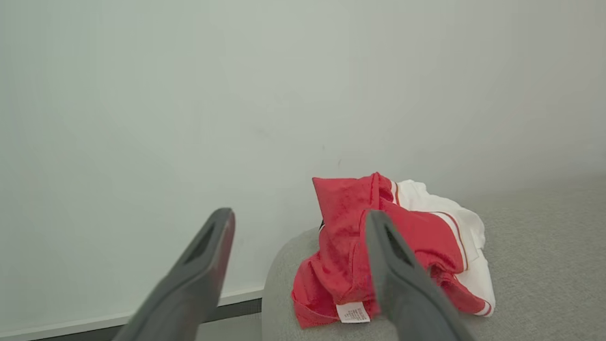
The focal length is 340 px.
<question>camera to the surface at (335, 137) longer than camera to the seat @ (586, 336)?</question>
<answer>Yep.</answer>
